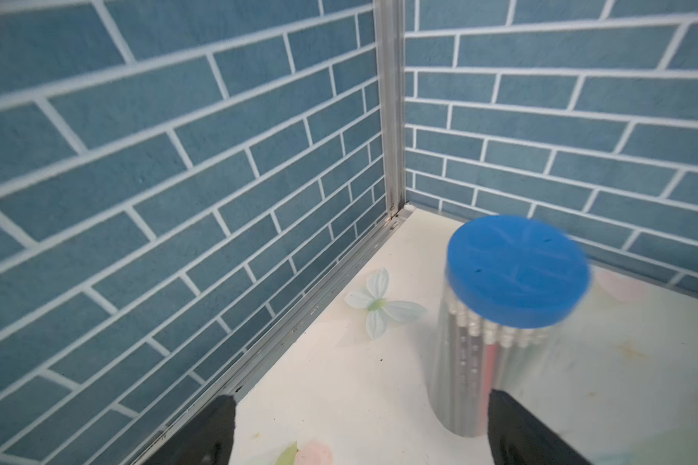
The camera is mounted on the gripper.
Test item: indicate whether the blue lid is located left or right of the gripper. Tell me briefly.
Right!
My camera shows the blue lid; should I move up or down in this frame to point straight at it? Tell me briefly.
Up in the wrist-cam view.
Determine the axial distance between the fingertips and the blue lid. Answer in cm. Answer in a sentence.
I'd say 6.0 centimeters.
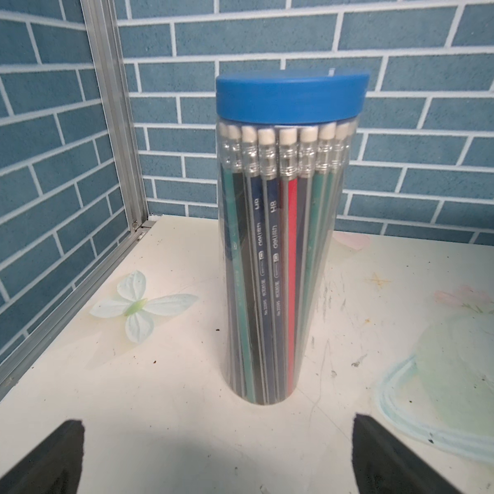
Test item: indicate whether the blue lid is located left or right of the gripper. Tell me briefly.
Right!
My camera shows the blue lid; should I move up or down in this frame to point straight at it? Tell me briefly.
Up in the wrist-cam view.
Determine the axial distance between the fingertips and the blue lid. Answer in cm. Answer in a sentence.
I'd say 5.7 centimeters.
